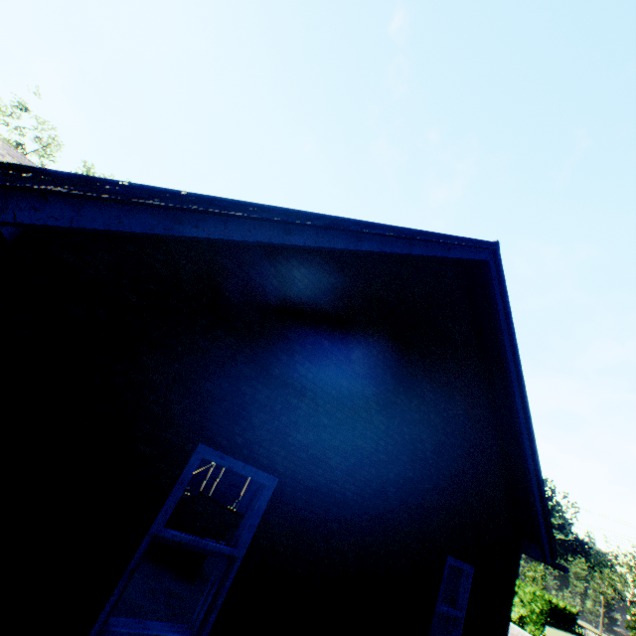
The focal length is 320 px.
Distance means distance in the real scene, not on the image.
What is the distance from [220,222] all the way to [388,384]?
3.32 m

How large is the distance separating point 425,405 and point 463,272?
286 cm

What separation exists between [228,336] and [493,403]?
6134mm

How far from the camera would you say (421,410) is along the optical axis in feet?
17.3

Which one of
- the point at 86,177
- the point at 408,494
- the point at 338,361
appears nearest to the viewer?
the point at 86,177

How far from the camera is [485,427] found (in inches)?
258

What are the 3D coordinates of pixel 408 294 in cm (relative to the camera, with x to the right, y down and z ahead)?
(150, -39, 525)

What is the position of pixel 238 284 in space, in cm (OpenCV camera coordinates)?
(-85, -36, 340)

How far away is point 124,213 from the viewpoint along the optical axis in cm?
233

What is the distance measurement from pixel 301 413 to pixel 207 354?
1.36 m

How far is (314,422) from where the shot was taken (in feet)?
12.8

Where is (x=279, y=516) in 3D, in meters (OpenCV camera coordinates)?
(-0.42, 2.20, 3.52)

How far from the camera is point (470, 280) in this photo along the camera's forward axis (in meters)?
6.56

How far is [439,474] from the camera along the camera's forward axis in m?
5.45

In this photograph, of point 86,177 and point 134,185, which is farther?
point 134,185

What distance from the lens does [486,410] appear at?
6637mm

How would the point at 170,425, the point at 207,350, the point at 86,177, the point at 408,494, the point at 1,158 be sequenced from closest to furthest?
the point at 86,177 → the point at 170,425 → the point at 207,350 → the point at 408,494 → the point at 1,158

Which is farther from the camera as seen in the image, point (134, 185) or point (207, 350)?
point (207, 350)

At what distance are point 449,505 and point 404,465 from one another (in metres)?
1.55

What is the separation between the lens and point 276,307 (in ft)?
12.1

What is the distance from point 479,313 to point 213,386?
18.5 feet

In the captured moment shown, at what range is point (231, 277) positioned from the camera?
335 cm

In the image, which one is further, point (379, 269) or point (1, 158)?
point (1, 158)
